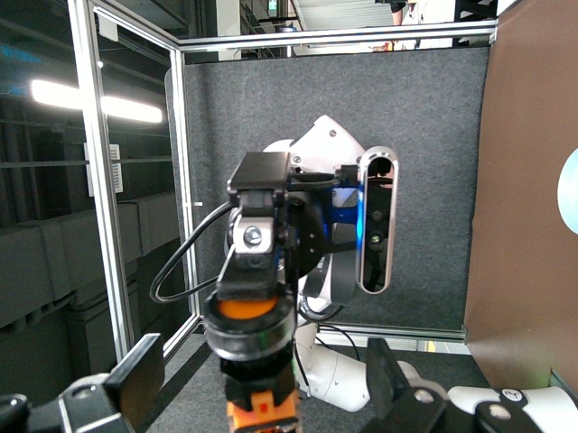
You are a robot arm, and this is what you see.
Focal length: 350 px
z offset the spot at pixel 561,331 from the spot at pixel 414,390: 677 mm
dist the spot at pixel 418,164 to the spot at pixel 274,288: 1288 mm
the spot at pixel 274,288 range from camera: 232 mm
